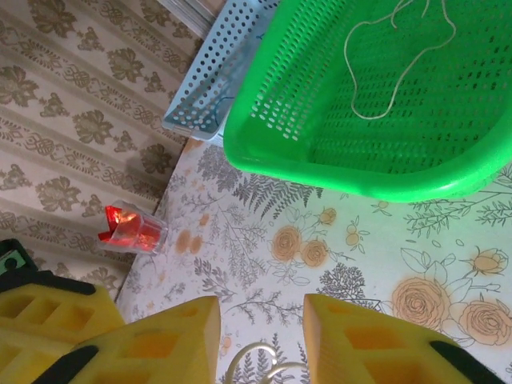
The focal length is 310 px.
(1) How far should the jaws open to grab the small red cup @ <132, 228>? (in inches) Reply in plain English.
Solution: Side to side, the width of the small red cup @ <132, 228> is about 3.7 inches.
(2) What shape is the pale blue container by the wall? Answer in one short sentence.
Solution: It is a rectangular basket with small holes in its sides.
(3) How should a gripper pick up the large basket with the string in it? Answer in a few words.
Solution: Pinch its rim and lift slowly.
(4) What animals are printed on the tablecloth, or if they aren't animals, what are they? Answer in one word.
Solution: Flowers
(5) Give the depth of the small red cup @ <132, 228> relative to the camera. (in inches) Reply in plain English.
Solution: The distance between the lens and the small red cup @ <132, 228> is 19.8 inches.
